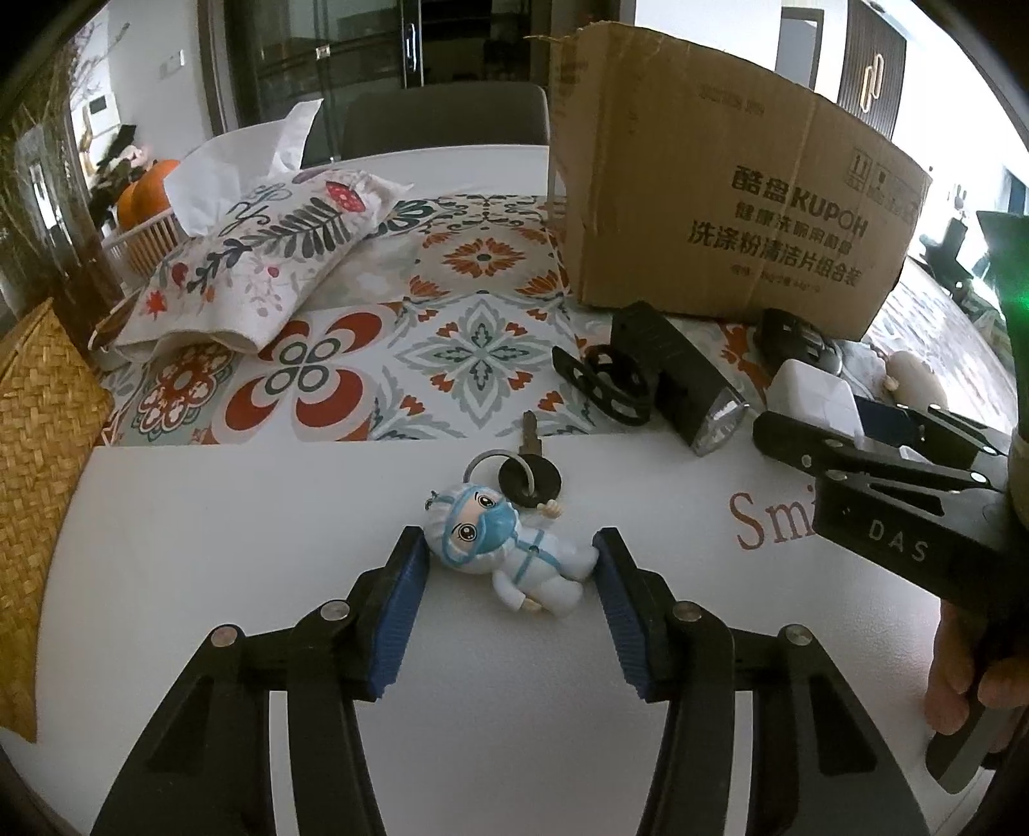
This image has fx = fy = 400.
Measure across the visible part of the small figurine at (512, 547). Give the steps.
True size ≈ 4.7 cm
Opposite edges: (459, 484), (567, 614)
Apparent size = sqrt((567 - 459)^2 + (614 - 484)^2) = 169 px
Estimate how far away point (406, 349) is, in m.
0.186
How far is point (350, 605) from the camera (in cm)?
7.5
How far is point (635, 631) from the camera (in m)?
0.072
